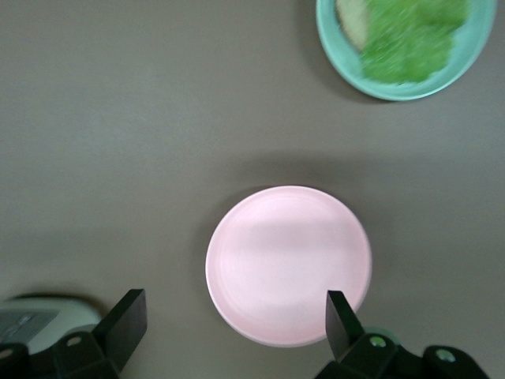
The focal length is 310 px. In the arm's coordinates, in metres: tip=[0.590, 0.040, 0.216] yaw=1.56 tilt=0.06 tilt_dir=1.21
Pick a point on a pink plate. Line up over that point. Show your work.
Pink plate: at (288, 264)
Going straight down, the gripper lands at: (236, 225)
Error right in the picture ≈ 0.065 m
Error up in the picture ≈ -0.055 m
Picture right, in the arm's axes = (cos(yaw), sin(yaw)) = (cos(1.56), sin(1.56)) = (0.011, 1.000)
Picture up, in the arm's axes = (-sin(yaw), cos(yaw)) = (-1.000, 0.011)
Move = error right · picture right + error up · picture up = 0.065 · (0.011, 1.000) + (-0.055) · (-1.000, 0.011) = (0.056, 0.064) m
Goal = tip + move = (0.590, 0.040) + (0.056, 0.064) = (0.646, 0.104) m
Length of the move = √(0.056² + 0.064²) = 0.085 m
Lined up before the move (within 0.02 m)? 0.085 ≥ 0.02, so no
